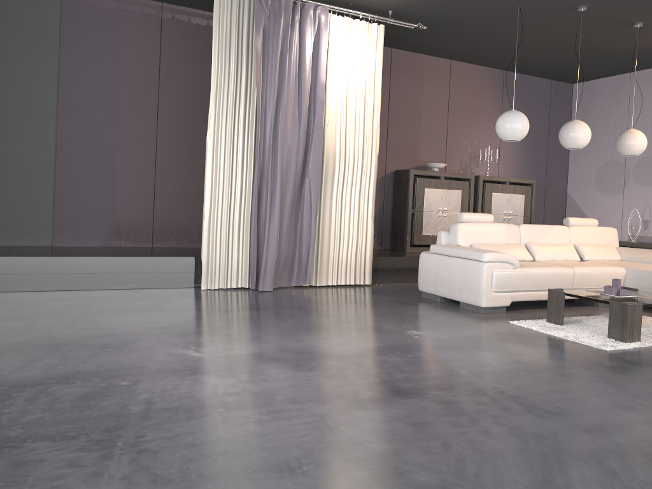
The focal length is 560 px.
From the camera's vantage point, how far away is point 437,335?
390 centimetres

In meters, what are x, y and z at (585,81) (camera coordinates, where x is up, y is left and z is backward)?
(2.13, -4.09, -8.90)

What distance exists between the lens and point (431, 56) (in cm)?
784

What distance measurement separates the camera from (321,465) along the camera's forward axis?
74.1 inches

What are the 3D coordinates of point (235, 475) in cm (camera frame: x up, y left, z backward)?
(-82, 29, -178)

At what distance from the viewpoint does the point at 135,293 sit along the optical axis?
16.4 ft

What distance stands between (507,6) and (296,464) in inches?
209

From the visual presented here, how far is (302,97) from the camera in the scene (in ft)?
18.3

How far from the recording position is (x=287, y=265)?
567cm

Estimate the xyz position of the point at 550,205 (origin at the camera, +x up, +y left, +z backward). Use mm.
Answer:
(180, -3579, -8992)

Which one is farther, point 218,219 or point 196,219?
point 196,219

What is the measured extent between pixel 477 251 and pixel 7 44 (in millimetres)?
4945

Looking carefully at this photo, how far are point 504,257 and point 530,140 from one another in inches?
177

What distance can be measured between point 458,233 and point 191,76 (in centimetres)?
343

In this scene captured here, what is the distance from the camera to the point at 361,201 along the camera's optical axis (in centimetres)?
611

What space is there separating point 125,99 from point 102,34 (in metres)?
0.70

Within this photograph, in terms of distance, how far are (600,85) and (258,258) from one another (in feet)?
20.6

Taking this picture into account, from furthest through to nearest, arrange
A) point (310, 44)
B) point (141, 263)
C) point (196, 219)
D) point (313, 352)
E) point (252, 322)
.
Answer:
point (196, 219) → point (310, 44) → point (141, 263) → point (252, 322) → point (313, 352)

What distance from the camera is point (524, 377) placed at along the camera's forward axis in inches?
118

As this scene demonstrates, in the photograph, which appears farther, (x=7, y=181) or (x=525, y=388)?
(x=7, y=181)

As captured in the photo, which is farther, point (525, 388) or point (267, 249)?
point (267, 249)

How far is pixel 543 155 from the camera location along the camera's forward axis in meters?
8.88

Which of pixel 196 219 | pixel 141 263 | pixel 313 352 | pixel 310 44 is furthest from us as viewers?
pixel 196 219
